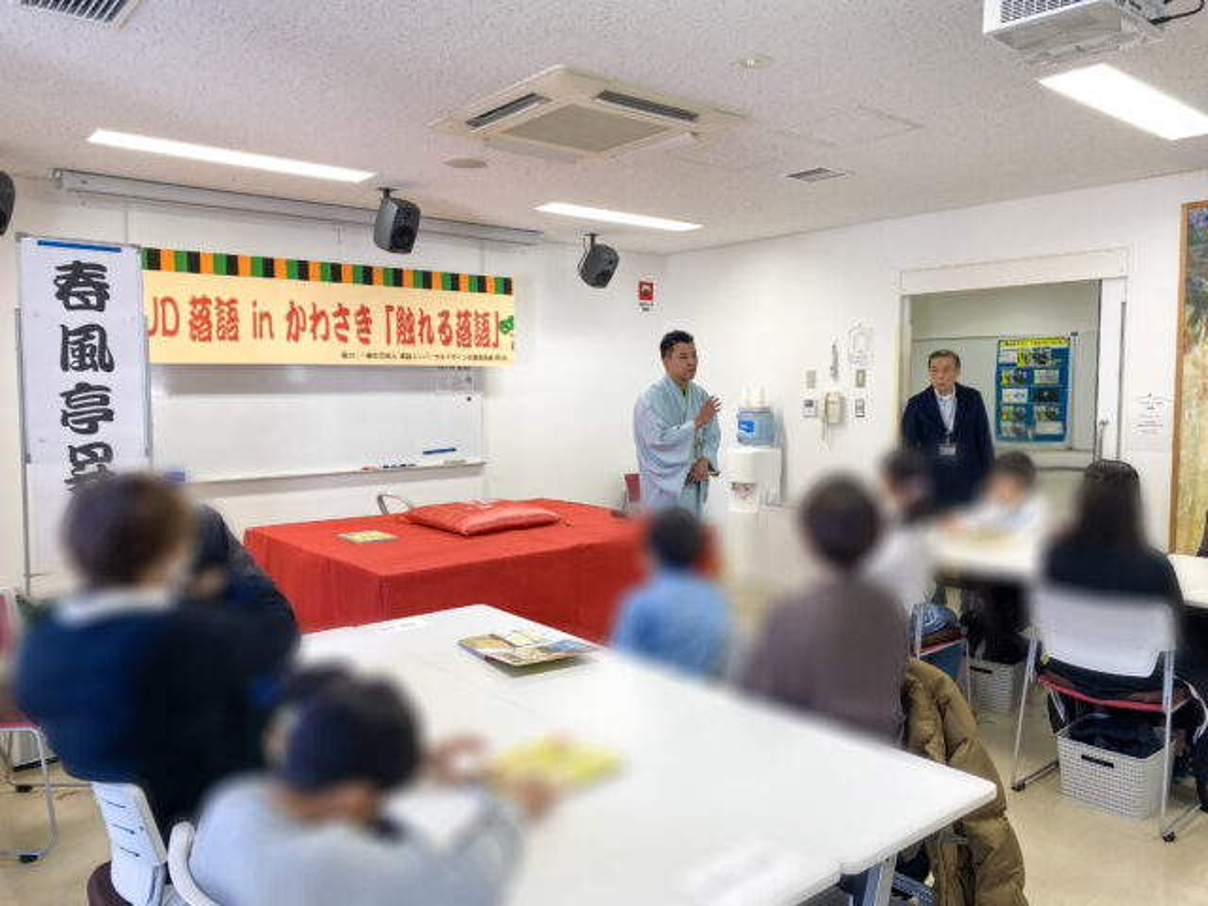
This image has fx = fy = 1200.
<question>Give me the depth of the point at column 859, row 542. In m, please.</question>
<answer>Close to 1.571 m.</answer>
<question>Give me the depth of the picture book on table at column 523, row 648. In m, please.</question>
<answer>Close to 3.119 m.</answer>
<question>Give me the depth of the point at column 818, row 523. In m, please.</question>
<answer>Close to 1.576 m.</answer>
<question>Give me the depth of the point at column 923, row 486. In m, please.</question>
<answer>Close to 1.613 m.</answer>
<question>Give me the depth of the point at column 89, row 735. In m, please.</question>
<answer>Close to 1.540 m.</answer>
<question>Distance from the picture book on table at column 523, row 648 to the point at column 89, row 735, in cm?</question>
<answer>They're about 164.8 cm apart.</answer>
